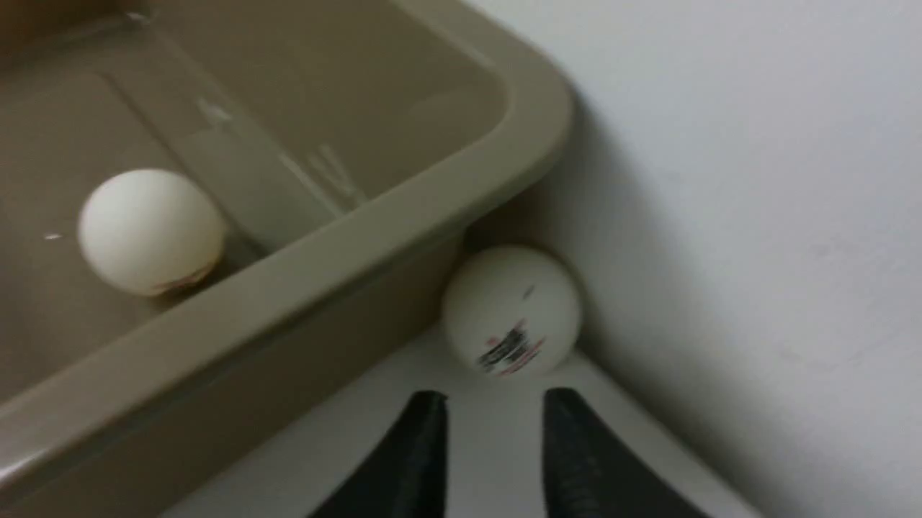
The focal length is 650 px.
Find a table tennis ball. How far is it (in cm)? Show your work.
Position in the image: (152, 225)
Edges: (131, 170), (168, 290)
Apparent size = √((168 - 131)² + (290 - 170)²) = 126 px
Physical size ≈ 3.8 cm
Distance from the camera = focal length × physical size / apparent size = 650 × 3.8 / 126 = 19.6 cm
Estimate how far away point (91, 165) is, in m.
0.26
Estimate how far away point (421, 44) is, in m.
0.17
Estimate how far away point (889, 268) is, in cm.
12.7
